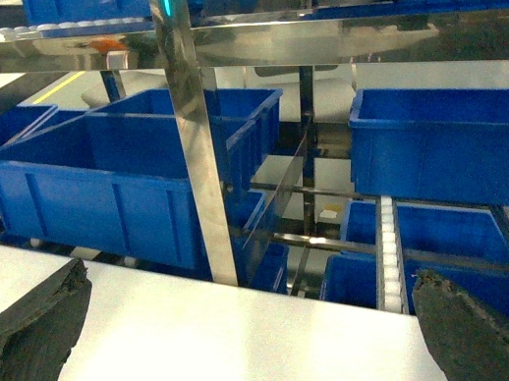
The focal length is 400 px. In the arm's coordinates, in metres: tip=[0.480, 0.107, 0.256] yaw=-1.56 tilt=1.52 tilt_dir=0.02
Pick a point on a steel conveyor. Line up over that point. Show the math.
Steel conveyor: at (188, 135)
Where the gripper would land: below the image
Gap right in the image: about -0.061 m
Gap up in the image: about 0.301 m
Image right, in the arm's axes = (cos(yaw), sin(yaw)) = (cos(-1.56), sin(-1.56)) = (0.011, -1.000)
Image up, in the arm's axes = (-sin(yaw), cos(yaw)) = (1.000, 0.011)
Move = gap right * image right + gap up * image up = -0.061 * (0.011, -1.000) + 0.301 * (1.000, 0.011) = (0.300, 0.064) m
Target = tip + move = (0.480, 0.107) + (0.300, 0.064) = (0.780, 0.171) m
Length of the move = sqrt(0.300^2 + 0.064^2) = 0.307 m
Lined up before the move (within 0.02 m)? 0.307 >= 0.02, so no
